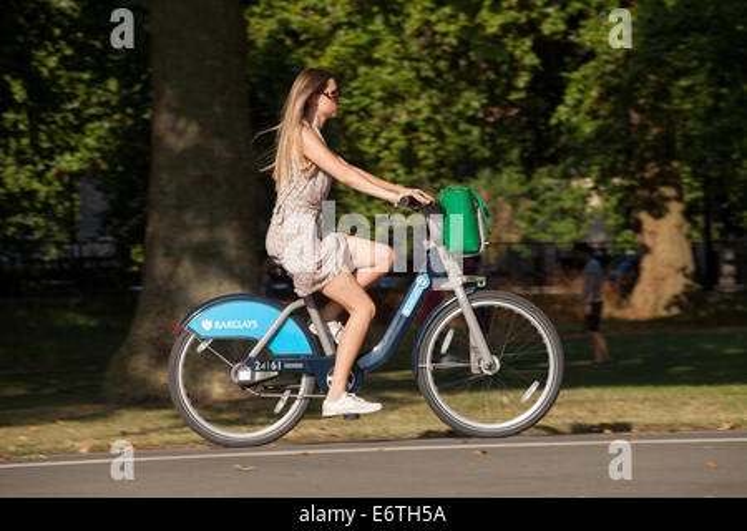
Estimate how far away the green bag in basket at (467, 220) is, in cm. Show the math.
Edge pixels: (465, 186), (465, 256)
Actual size ≈ 37.8 cm
Size in pixels = 256 - 186 = 70 px
Focal length ≈ 2590 px
Depth = focal length · actual size / size in pixels = 2590 · 37.8 / 70 = 1398.6 cm
